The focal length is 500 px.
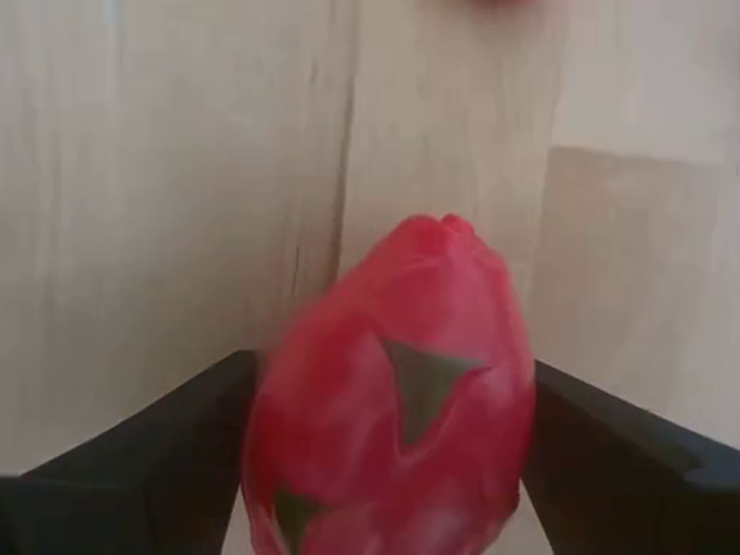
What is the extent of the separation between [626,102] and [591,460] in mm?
87

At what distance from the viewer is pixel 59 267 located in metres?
0.101

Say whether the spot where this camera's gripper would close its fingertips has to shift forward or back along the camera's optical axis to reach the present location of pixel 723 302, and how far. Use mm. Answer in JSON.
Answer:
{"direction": "forward", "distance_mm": 27}

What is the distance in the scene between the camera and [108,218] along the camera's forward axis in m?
0.102

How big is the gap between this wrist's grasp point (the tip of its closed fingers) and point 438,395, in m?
0.035

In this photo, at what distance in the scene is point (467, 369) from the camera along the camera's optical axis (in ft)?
0.253

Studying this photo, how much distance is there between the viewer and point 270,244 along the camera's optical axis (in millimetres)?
110

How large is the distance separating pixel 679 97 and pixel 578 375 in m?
0.072

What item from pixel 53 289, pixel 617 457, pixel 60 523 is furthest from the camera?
pixel 53 289

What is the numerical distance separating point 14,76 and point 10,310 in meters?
0.048

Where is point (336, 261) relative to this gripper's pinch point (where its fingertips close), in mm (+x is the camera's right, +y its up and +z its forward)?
(-10, 23, 4)

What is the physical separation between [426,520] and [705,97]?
0.393 ft

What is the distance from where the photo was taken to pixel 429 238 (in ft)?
0.283

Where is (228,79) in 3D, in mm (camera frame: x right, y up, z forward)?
(-30, 41, 103)

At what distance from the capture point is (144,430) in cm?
6.6

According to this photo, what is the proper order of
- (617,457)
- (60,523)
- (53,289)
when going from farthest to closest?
(53,289) > (617,457) > (60,523)

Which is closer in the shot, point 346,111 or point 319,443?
point 319,443

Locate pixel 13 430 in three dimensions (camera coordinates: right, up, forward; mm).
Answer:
(-78, -34, 103)

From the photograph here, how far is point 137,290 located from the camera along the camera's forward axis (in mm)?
105

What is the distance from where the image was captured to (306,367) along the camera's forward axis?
0.258 feet

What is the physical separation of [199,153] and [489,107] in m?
0.065

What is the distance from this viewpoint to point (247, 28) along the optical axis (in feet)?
0.335

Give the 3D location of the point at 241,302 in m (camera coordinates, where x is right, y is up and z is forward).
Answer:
(-0.029, -0.006, 0.110)

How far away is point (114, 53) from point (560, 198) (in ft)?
0.339

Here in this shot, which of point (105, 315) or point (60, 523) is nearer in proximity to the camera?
point (60, 523)

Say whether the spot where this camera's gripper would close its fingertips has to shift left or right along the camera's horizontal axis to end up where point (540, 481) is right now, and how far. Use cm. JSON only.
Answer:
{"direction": "right", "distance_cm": 2.7}
